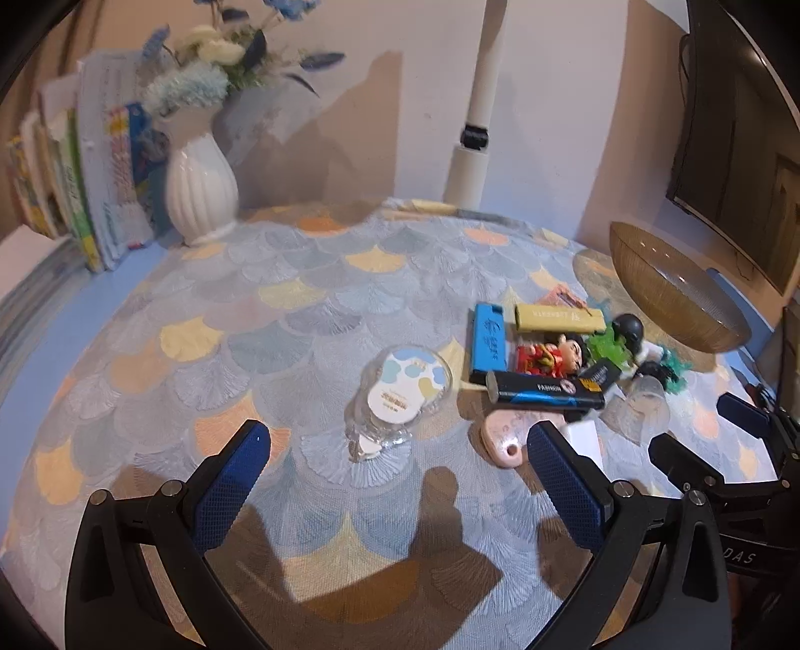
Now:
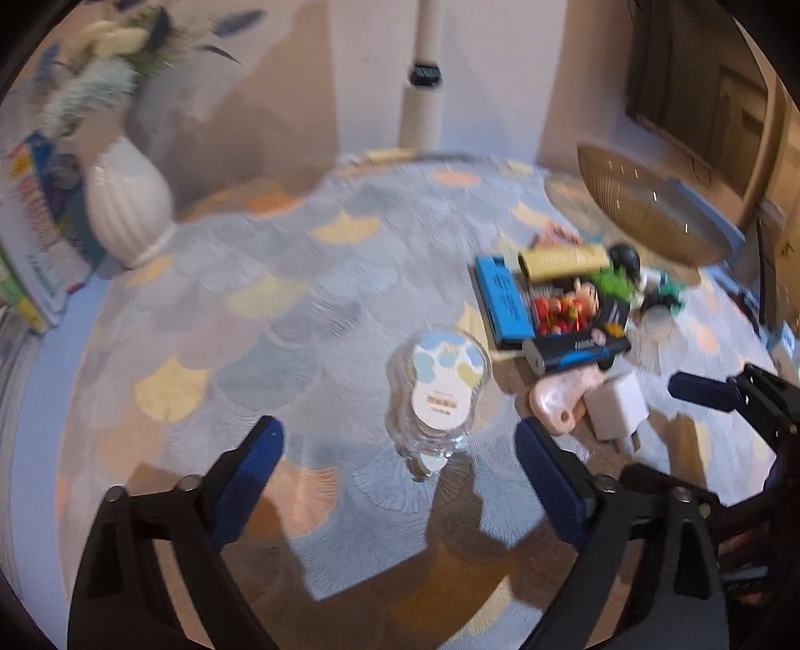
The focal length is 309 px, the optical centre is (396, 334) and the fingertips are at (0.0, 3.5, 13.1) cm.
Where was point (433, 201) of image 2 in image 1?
[456, 251]
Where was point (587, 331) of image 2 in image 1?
[558, 379]
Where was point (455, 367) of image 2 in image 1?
[418, 378]
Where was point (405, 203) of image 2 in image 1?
[431, 248]
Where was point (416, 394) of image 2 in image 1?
[374, 389]
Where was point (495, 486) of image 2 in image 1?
[420, 489]
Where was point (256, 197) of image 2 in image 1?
[307, 217]
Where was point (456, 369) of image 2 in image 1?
[417, 380]
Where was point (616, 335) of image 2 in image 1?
[589, 390]
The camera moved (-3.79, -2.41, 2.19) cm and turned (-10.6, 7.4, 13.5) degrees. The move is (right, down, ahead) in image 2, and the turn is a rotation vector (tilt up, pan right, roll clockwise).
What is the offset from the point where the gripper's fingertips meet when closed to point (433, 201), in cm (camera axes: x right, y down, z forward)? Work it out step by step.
Same point in image 1: (456, 251)
Lens distortion: small
Corrected for the turn = (456, 251) rotated by (10.6, -7.4, -13.5) degrees = (389, 180)
Parallax in x = 389 - 433 = -44 px
Pixels from centre = 389 - 396 = -7 px
Depth = (focal length * move right - pixels from centre * move ahead) / parallax = (309 * (-3.79) - (-7) * 2.19) / (-44) = (-1171.11 - (-15.33)) / (-44) = -1155.78 / (-44) = 26.3 cm
Right of the camera: about 3.4 cm
Down from the camera: about -12.2 cm
From the fingertips = (right, down, depth) - fingertips = (3.4, -12.2, 26.3) - (0.0, 3.5, 13.1) = (3.4, -15.7, 13.2) cm
Between the fingers? no
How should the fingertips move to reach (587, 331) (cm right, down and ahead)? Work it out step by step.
Same point in image 1: (558, 379)
Lens distortion: too large to triangulate
Depth by eye: about 15.6 cm
Right of the camera: about 11.2 cm
Down from the camera: about -0.2 cm
From the fingertips = (right, down, depth) - fingertips = (11.2, -0.2, 15.6) - (0.0, 3.5, 13.1) = (11.2, -3.7, 2.5) cm
Between the fingers? no
